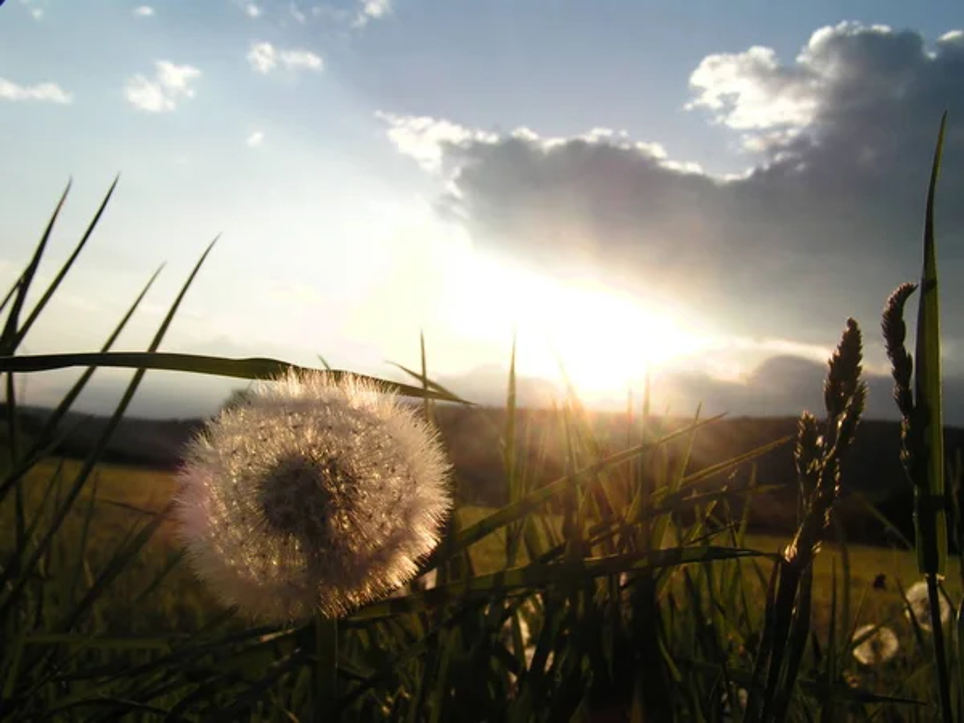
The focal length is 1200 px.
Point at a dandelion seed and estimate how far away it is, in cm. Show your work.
Pixel: (310, 498)
Opposite edges: (185, 540), (442, 453)
Apparent size = √((442 - 185)² + (540 - 453)²) = 271 px
Physical size ≈ 5.3 cm
Depth = focal length × physical size / apparent size = 1200 × 5.3 / 271 = 23.5 cm
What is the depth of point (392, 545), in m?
0.23
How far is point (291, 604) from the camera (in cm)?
21.9
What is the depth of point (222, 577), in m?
0.23
